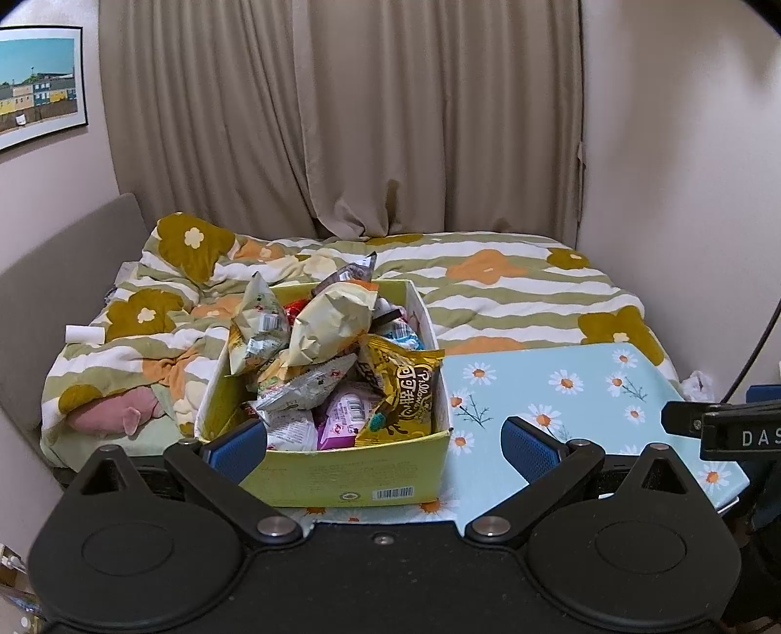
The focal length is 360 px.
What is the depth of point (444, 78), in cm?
121.5
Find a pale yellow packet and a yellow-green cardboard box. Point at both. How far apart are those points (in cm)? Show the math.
Pale yellow packet: pixel (337, 315), depth ≈ 34.5 cm
Yellow-green cardboard box: pixel (402, 472), depth ≈ 33.1 cm
Gap across the image ≈ 16.2 cm
Depth gap = 34.5 - 33.1 = 1.4 cm
Distance = √(gap across the image² + depth gap²) = √(16.2² + 1.4²) = 16.3 cm
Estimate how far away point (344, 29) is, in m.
1.016
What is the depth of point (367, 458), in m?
0.312
